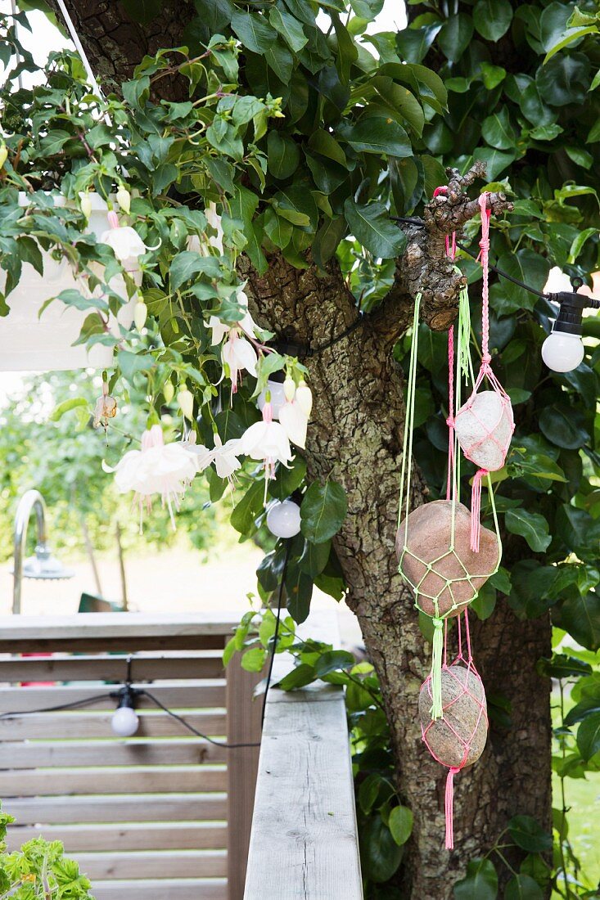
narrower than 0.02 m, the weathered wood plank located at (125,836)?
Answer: nope
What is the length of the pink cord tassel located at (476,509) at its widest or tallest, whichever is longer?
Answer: 0.08 m
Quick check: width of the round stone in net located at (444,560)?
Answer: 0.12 m
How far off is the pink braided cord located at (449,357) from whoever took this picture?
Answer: 1.29 m
